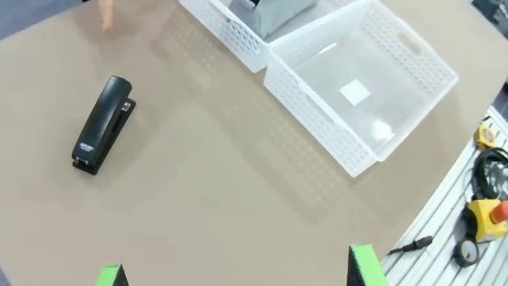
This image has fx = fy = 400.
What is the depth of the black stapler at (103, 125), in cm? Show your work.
Actual size ≈ 12.1 cm
Edges: (80, 169), (127, 82)
Size in pixels = sqrt((127 - 80)^2 + (169 - 82)^2) = 99 px
Depth = focal length * actual size / size in pixels = 400 * 12.1 / 99 = 48.9 cm
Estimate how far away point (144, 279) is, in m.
0.429
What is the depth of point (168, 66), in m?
0.581
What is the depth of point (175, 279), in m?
0.434
